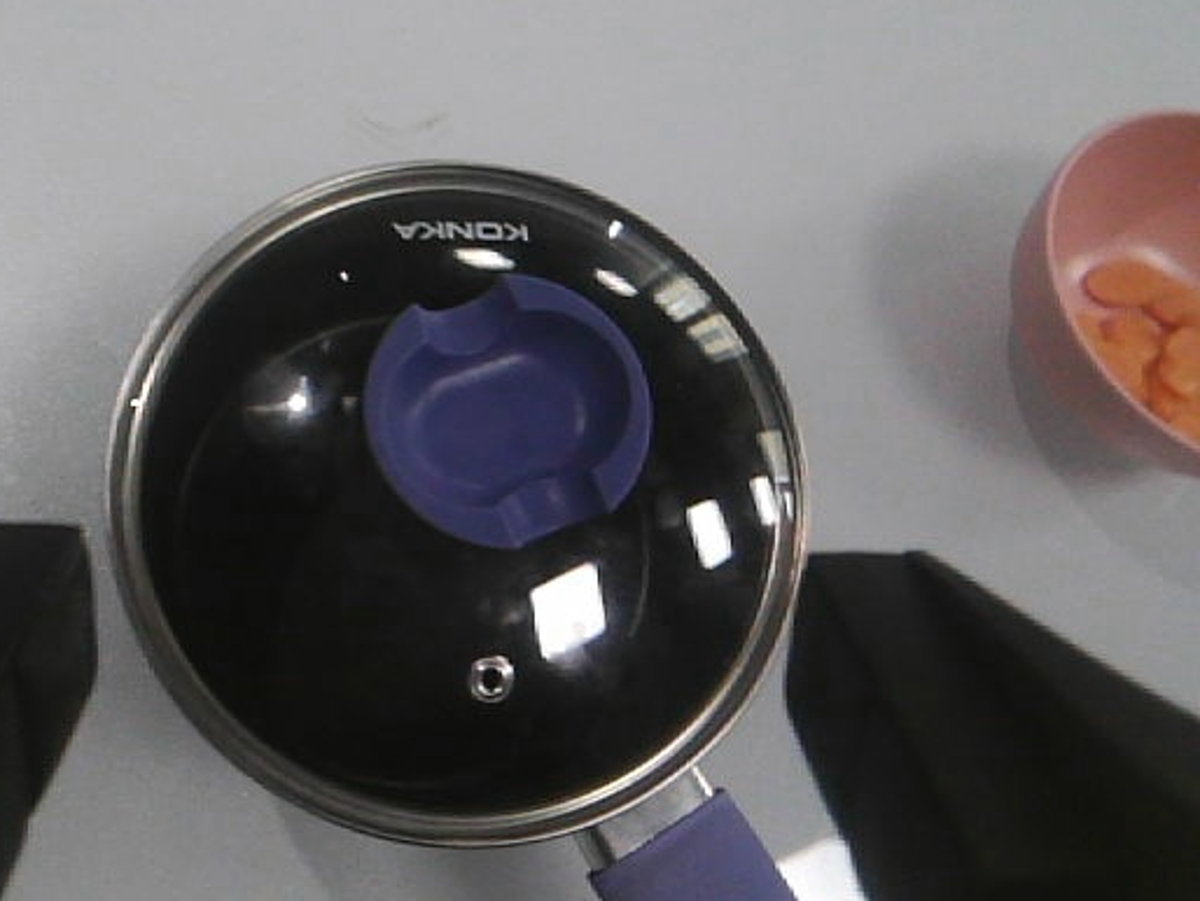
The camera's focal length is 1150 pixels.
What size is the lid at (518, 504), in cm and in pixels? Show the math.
Actual size ~ 16.8 cm
Edge pixels: (113, 504), (799, 504)
Size in the image = 799 - 113 = 686 px
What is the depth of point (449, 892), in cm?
33.1
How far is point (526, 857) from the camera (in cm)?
33.8
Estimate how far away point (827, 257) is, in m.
0.434
